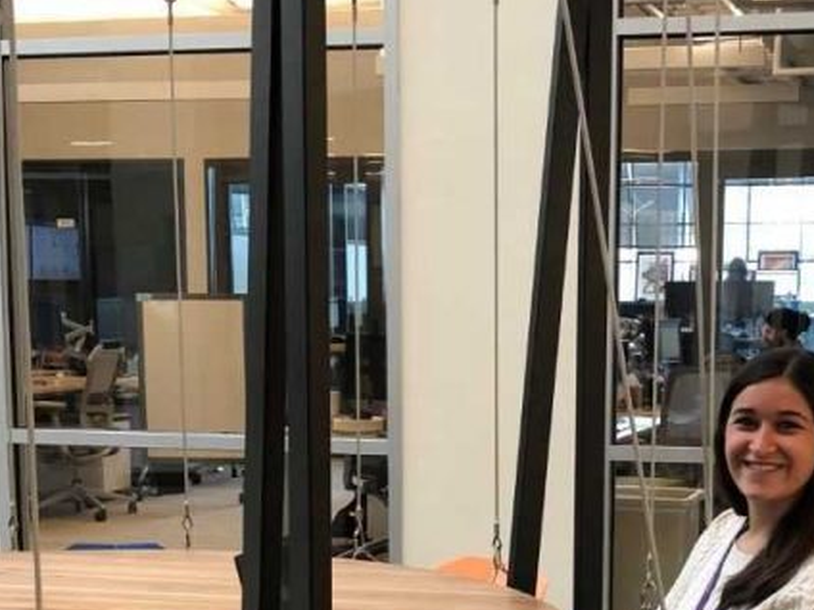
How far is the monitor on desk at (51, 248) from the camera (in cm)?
536.3
